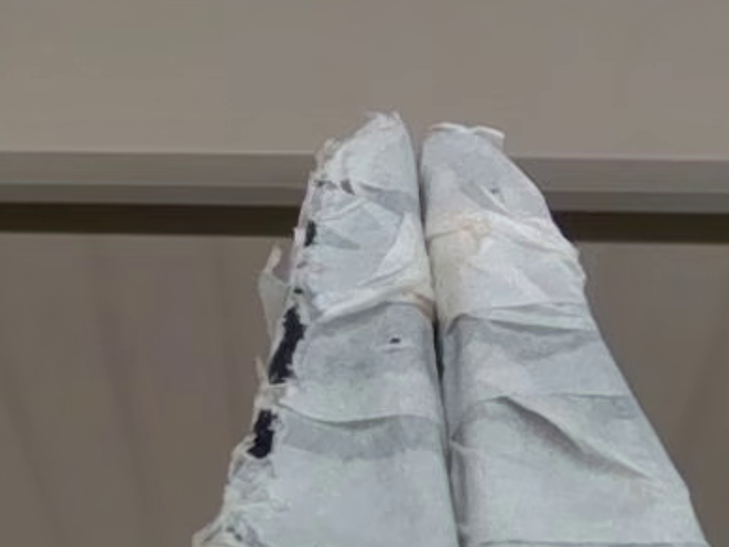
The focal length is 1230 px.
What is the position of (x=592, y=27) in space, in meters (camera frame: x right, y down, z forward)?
(0.082, -0.089, 0.444)

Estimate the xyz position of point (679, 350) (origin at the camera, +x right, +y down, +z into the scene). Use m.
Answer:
(0.117, 0.028, 0.463)

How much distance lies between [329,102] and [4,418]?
195mm

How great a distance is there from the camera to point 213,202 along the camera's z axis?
422mm

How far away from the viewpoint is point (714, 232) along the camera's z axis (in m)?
0.42

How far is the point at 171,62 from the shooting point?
0.43 m

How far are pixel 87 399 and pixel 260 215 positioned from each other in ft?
0.39

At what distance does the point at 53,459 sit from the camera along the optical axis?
20.34 inches

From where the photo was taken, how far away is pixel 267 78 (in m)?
0.42

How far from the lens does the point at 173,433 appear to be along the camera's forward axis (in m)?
0.50

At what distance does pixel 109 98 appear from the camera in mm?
414

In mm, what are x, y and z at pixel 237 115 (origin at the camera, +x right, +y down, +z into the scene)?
(-42, -53, 409)

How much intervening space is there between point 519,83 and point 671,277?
0.09 m

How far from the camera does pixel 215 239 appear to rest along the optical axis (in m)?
0.42

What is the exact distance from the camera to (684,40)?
0.44m
